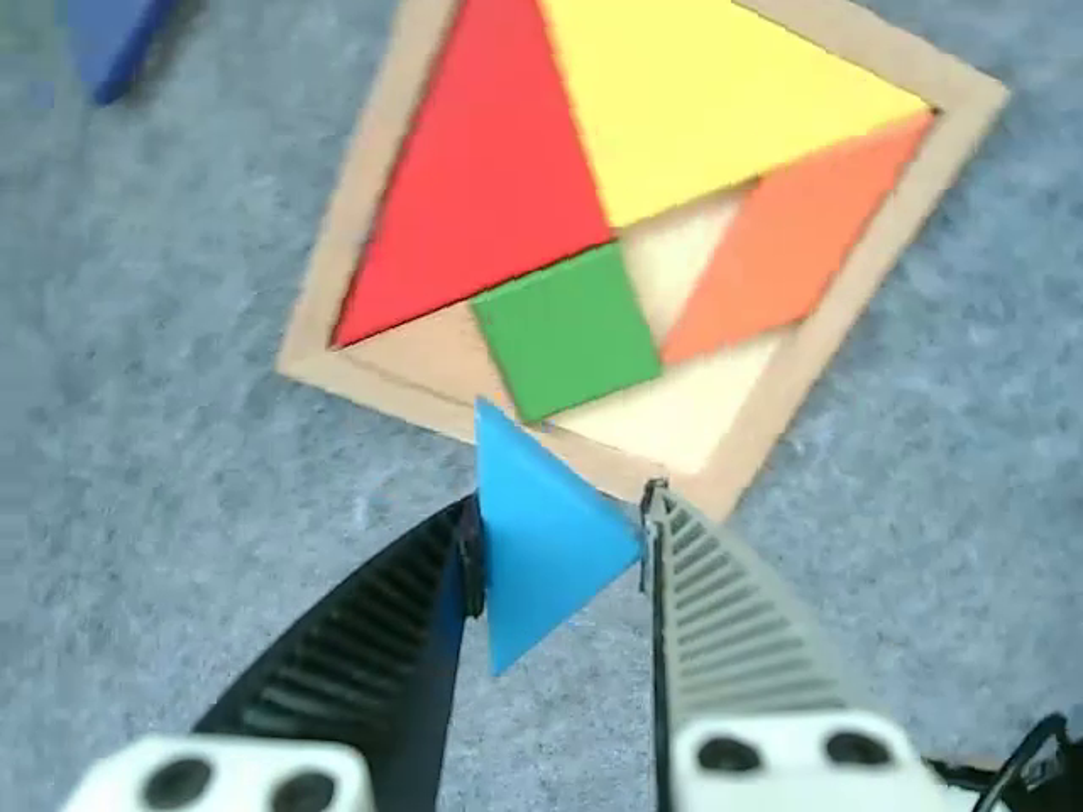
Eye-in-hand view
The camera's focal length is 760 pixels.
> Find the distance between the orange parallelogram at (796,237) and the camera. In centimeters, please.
17
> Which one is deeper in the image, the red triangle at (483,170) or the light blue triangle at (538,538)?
red triangle
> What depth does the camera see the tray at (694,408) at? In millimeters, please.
197
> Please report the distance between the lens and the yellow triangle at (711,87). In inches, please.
6
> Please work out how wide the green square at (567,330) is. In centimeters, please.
4
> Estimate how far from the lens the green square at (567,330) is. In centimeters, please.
18
